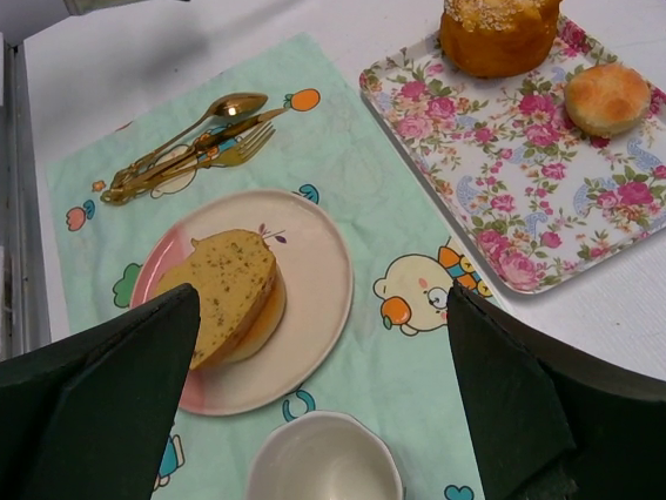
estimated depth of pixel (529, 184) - 39.2 cm
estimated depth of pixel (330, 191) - 44.1 cm
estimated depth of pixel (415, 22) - 52.0 cm
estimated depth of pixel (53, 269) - 48.7 cm
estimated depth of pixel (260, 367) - 37.5 cm
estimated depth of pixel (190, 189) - 48.6 cm
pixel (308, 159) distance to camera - 46.6 cm
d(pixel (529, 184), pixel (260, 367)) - 27.5 cm
